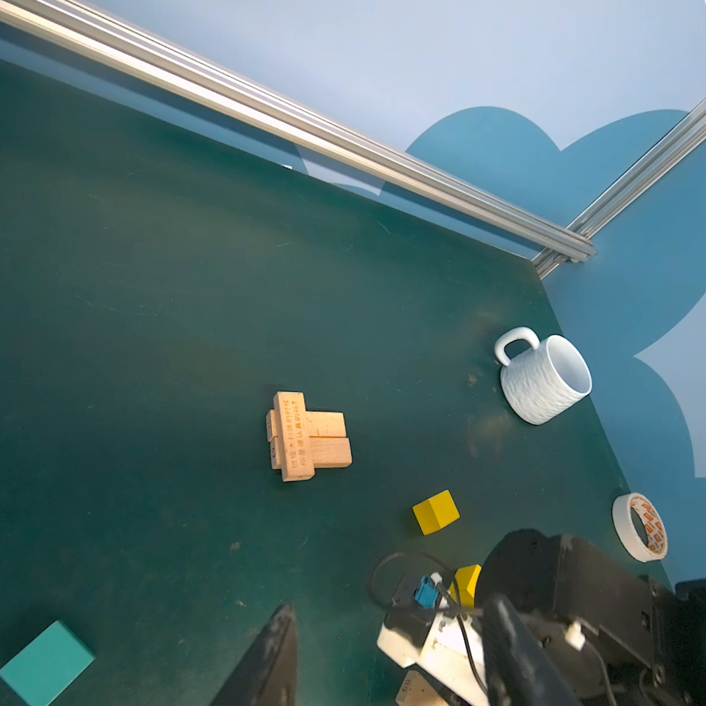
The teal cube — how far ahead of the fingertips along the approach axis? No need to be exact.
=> about 7 centimetres
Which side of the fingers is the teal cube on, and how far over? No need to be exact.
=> left: 19 centimetres
